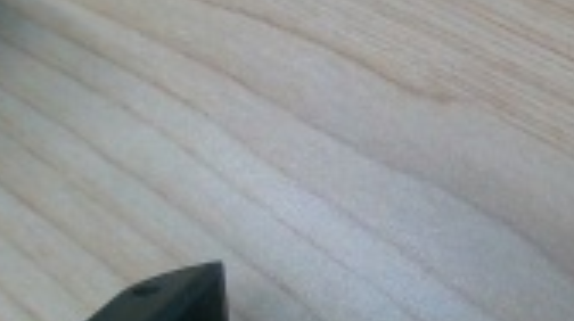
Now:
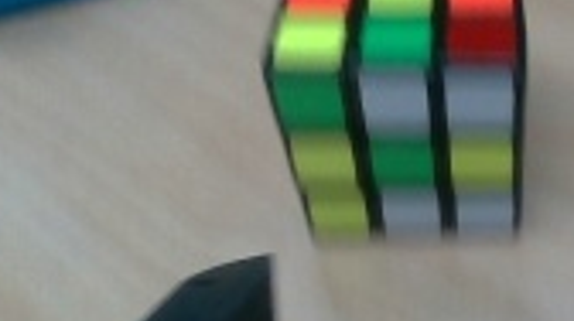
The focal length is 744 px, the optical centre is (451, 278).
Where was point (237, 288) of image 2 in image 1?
on the gripper
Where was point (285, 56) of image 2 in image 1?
out of view
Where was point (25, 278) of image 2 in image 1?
out of view
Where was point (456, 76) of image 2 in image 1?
out of view
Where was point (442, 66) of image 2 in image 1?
out of view
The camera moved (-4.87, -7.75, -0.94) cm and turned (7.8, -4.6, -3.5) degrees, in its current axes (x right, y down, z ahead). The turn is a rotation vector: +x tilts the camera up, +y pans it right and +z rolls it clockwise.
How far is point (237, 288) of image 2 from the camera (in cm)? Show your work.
Match in image 1: it moves with the camera, so can't triangulate
Estimated depth ~ 8.8 cm
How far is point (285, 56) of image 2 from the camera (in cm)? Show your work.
Match in image 1: out of view, so can't triangulate
Estimated depth ~ 15.2 cm
